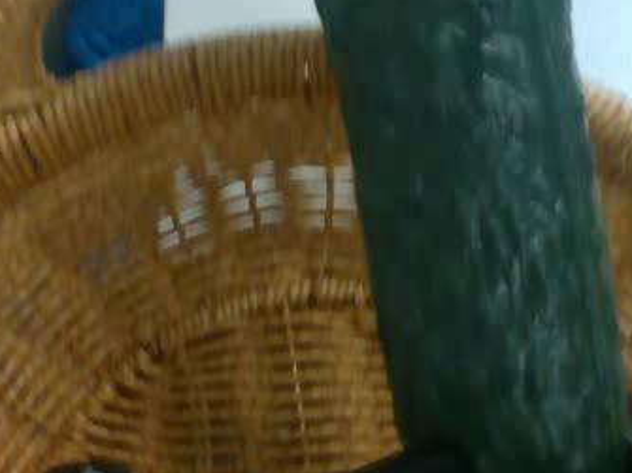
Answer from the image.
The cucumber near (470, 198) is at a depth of 14.8 cm.
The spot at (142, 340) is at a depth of 32.8 cm.
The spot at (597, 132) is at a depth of 25.5 cm.
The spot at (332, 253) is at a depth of 32.2 cm.
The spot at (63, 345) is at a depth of 31.9 cm.
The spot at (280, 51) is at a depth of 27.3 cm.
